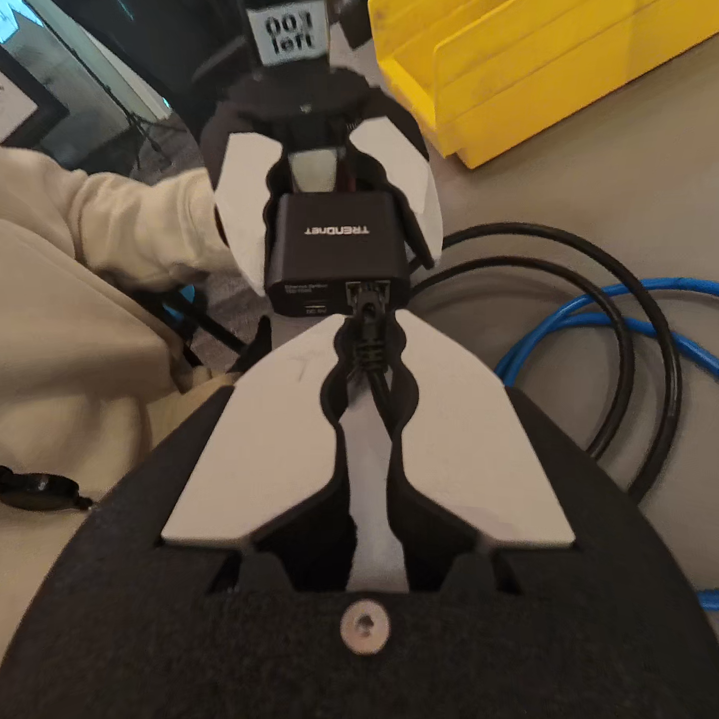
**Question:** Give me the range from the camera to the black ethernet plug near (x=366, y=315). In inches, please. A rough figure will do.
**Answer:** About 5 inches from the camera.

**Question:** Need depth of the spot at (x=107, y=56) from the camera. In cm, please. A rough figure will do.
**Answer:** 375 centimeters.

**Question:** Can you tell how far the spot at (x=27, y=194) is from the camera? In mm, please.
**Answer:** About 330 millimeters.

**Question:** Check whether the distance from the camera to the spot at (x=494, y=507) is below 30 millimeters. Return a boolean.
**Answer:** False

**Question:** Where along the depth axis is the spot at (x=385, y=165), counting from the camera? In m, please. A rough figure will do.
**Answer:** The spot at (x=385, y=165) sits about 0.18 meters away.

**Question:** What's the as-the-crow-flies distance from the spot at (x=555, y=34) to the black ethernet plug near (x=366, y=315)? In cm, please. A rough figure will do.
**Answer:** Roughly 27 centimeters.

